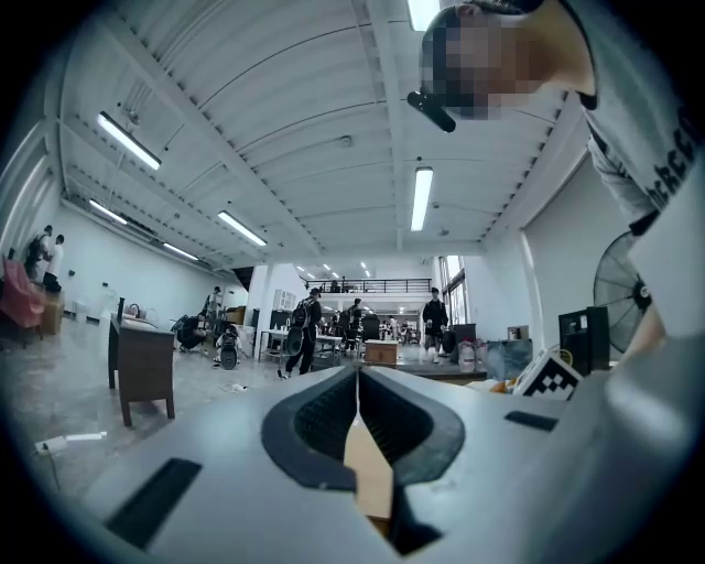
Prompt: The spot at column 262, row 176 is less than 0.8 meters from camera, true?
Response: no

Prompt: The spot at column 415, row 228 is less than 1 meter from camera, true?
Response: no

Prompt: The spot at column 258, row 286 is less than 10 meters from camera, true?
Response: yes

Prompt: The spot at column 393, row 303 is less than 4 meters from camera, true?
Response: no

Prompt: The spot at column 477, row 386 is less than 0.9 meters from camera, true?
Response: no

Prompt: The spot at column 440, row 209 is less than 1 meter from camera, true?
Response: no

